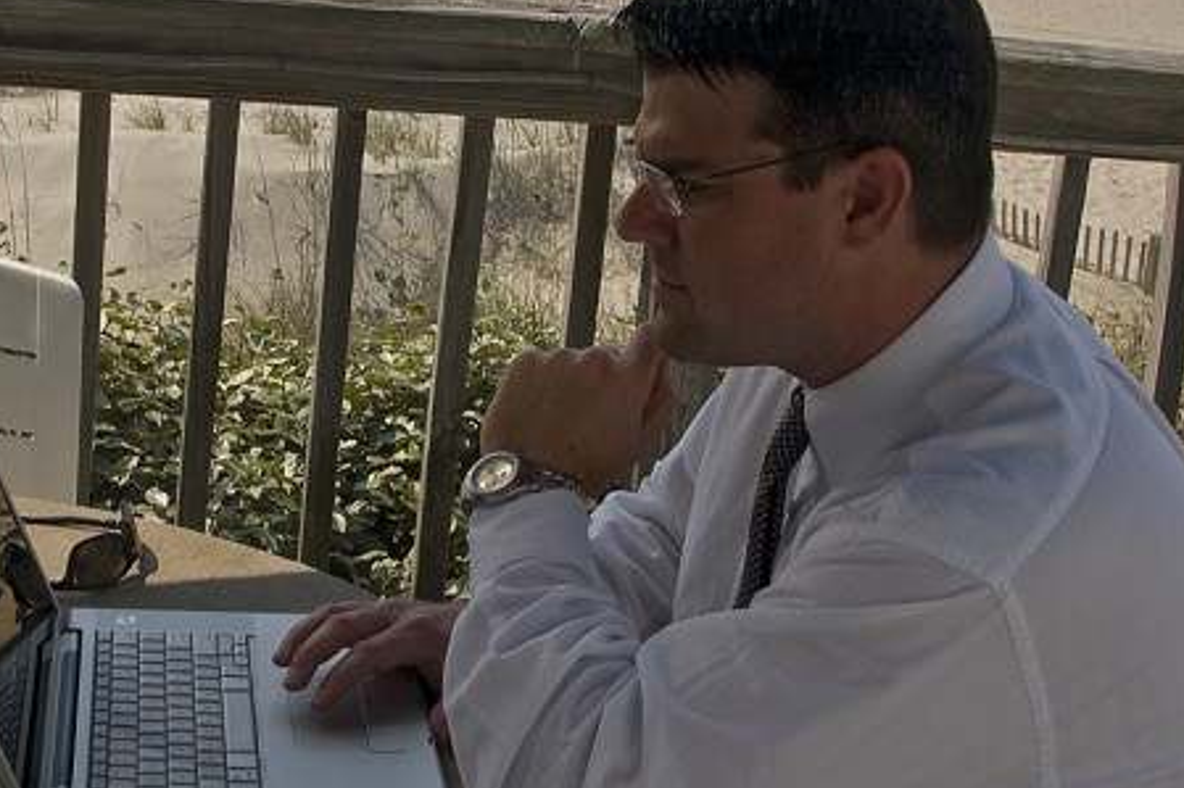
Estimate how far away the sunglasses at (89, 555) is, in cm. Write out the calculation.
Edge pixels: (22, 520), (136, 521)
Physical size ~ 11.1 cm
Size in the image = sqrt((136 - 22)**2 + (521 - 520)**2) = 114 px
Focal length ~ 1990 px
Depth = focal length * physical size / size in the image = 1990 * 11.1 / 114 = 193.8 cm
